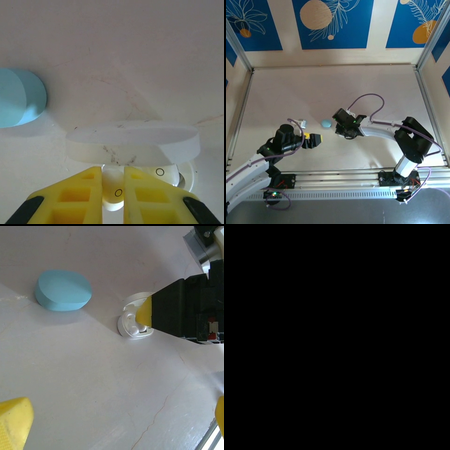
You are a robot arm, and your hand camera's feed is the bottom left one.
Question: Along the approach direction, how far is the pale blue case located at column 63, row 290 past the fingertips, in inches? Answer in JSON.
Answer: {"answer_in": 4.8}

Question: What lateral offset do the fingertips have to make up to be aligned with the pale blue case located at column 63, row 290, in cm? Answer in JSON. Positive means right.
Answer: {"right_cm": -6.1}

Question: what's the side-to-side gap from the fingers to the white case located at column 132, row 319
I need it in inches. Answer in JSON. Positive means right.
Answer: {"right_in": 0.5}

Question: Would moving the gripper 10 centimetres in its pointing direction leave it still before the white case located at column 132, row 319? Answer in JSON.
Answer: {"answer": true}

